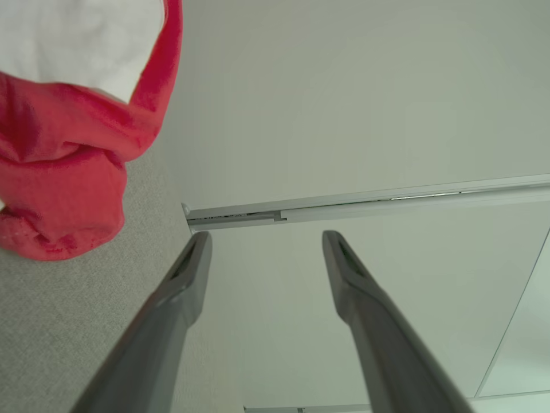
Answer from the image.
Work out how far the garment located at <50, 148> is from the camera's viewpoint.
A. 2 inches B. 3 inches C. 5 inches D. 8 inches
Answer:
C. 5 inches
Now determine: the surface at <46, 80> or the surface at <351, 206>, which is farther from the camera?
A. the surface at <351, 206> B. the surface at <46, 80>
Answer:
A. the surface at <351, 206>
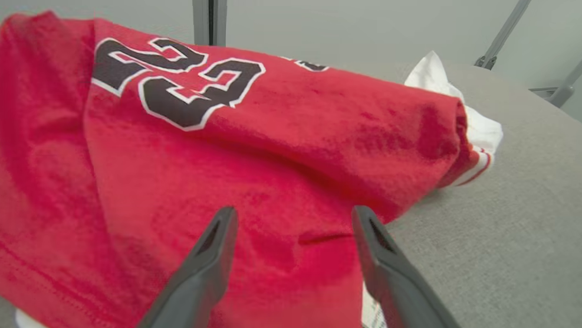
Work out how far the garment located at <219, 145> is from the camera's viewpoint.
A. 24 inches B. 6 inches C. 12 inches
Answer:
B. 6 inches
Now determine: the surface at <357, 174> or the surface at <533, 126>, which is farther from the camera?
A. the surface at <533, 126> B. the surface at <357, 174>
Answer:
A. the surface at <533, 126>
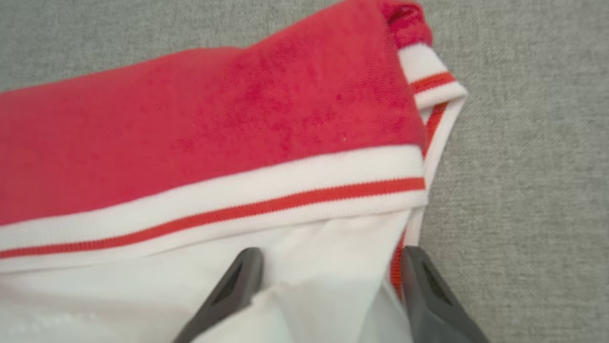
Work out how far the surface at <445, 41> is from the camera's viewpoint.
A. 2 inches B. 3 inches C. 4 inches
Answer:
C. 4 inches
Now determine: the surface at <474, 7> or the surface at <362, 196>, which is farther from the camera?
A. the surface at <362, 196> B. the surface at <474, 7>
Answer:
B. the surface at <474, 7>
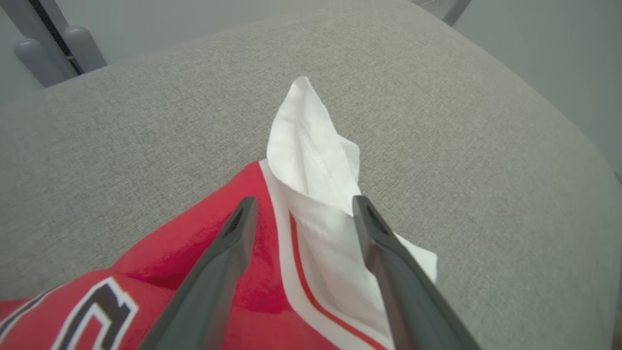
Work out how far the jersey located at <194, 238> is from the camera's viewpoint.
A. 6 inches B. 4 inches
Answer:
B. 4 inches
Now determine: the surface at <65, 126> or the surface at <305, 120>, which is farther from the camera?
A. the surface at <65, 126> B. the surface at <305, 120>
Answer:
A. the surface at <65, 126>
